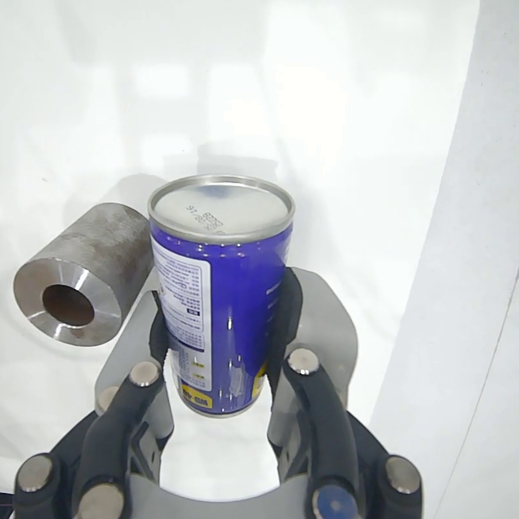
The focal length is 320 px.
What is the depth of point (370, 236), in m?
0.133
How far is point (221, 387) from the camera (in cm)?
11.3
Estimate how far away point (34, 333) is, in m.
0.188
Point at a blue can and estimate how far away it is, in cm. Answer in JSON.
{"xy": [220, 233], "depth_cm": 8.4}
